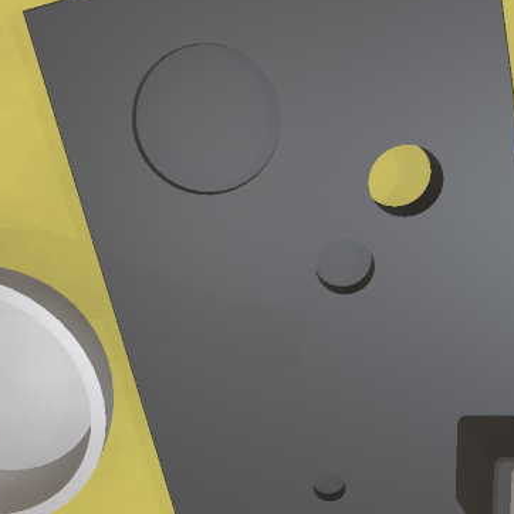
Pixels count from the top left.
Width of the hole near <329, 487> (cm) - 1 cm
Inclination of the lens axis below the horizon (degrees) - 72 degrees
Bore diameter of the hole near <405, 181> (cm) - 2 cm
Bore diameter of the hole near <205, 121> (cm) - 4 cm
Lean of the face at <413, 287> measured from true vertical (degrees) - 90 degrees
